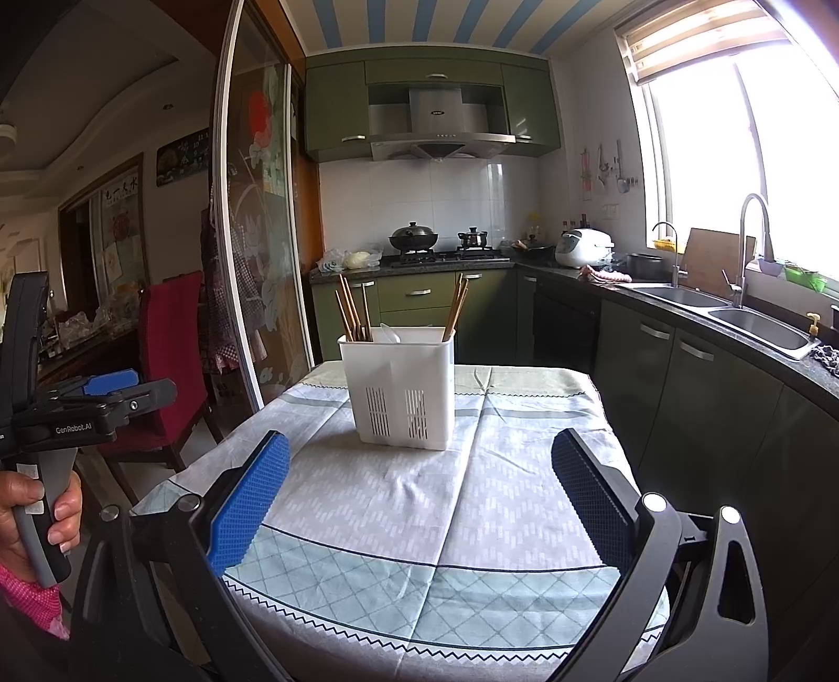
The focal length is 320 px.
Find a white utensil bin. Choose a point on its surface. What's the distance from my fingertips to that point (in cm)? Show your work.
Where the fingertips would meet: at (419, 435), depth: about 12.9 cm
White utensil bin: at (400, 387), depth: about 40.3 cm
Ahead = object depth - fingertip depth = 40.3 - 12.9 = 27.4 cm
Right of the fingertips: about -2.1 cm
Down from the fingertips: about 1.4 cm
Distance = sqrt(ahead^2 + right^2 + down^2) = sqrt(27.4^2 + (-2.1)^2 + 1.4^2) = 27.5 cm
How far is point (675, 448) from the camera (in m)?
0.702
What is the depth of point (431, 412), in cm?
40.6
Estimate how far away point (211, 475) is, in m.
0.378
